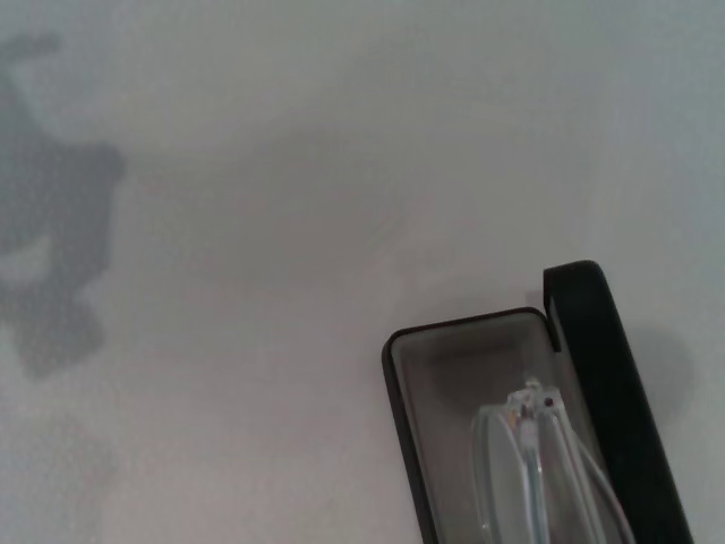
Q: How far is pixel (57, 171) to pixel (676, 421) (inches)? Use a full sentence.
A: The direct distance between pixel (57, 171) and pixel (676, 421) works out to 10.6 inches.
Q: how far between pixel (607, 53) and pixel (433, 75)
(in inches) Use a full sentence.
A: From pixel (607, 53) to pixel (433, 75) it is 3.6 inches.
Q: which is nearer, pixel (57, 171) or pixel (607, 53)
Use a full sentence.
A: In the comparison between pixel (57, 171) and pixel (607, 53), the closer to the camera is pixel (57, 171).
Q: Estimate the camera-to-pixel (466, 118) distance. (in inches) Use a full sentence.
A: Relative to the camera, pixel (466, 118) sits at a depth of 12.3 inches.
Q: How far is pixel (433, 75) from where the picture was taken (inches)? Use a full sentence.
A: The depth of pixel (433, 75) is 12.4 inches.
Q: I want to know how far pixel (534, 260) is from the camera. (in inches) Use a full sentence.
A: From where the picture was taken, pixel (534, 260) is about 11.6 inches away.
